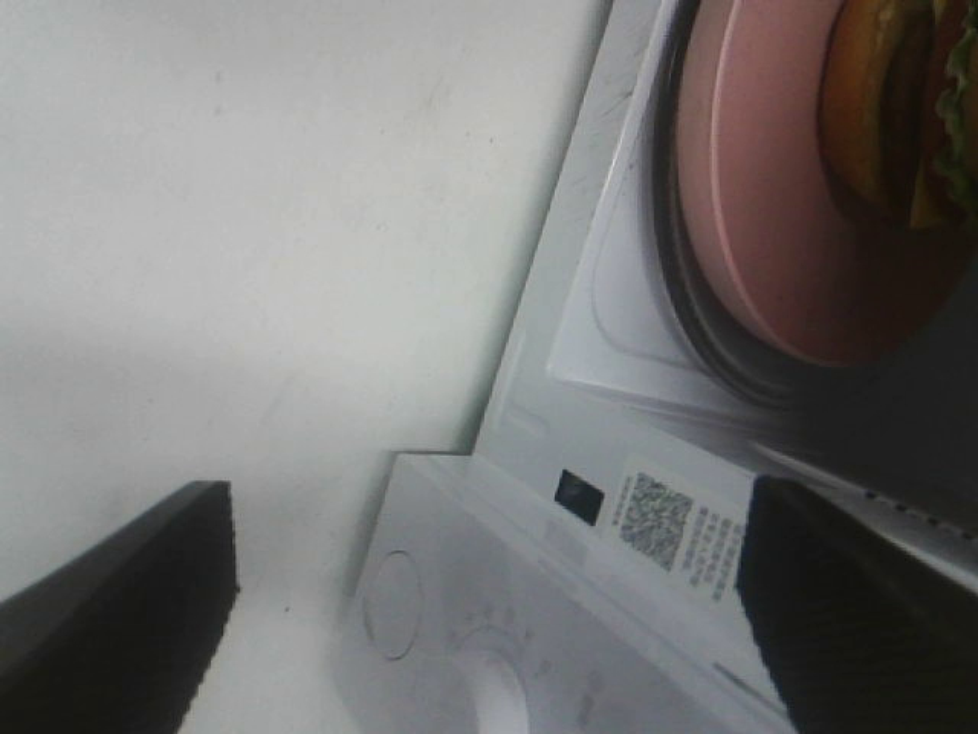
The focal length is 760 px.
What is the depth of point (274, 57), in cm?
25.6
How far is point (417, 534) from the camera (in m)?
0.273
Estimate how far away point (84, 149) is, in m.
0.234
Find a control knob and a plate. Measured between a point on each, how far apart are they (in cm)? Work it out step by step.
Control knob: at (497, 698), depth ~ 21.4 cm
Plate: at (766, 185), depth ~ 30.7 cm
Offset across the image ~ 19.4 cm
Depth offset = 30.7 - 21.4 = 9.3 cm
Straight-line distance = sqrt(offset across the image**2 + depth offset**2) = sqrt(19.4**2 + 9.3**2) = 21.5 cm
